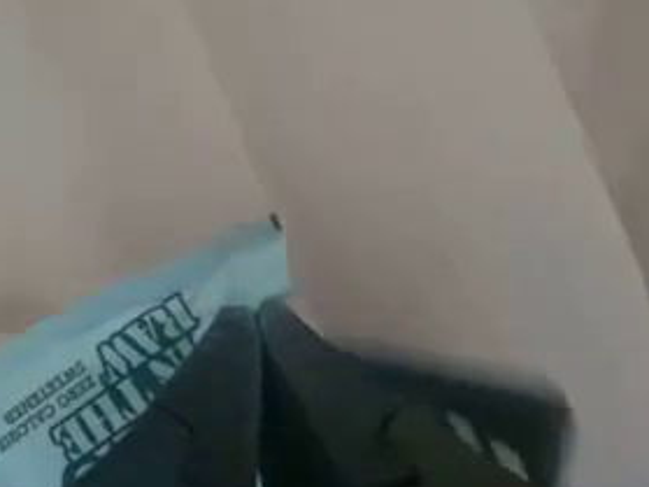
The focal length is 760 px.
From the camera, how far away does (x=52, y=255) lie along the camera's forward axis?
0.23 meters

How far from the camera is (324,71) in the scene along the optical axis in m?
0.23

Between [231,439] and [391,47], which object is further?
[391,47]

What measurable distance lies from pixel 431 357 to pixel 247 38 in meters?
0.11

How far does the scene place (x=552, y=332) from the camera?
244 mm

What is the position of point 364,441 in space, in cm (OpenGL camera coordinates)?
(0.3, -1.7, -6.9)

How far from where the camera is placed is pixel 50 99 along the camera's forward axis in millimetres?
223

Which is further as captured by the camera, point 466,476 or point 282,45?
point 282,45

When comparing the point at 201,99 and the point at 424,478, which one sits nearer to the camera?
the point at 424,478

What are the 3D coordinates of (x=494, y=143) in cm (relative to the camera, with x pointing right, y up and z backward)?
(4.9, 3.0, -23.9)

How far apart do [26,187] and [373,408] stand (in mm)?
179

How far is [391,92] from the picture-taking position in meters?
0.23

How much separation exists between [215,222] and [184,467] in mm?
172

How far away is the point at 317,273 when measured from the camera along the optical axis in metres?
0.23

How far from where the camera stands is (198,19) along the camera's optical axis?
0.23 metres

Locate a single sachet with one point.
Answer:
(87, 371)

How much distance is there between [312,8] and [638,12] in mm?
94

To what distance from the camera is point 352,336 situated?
23.7cm
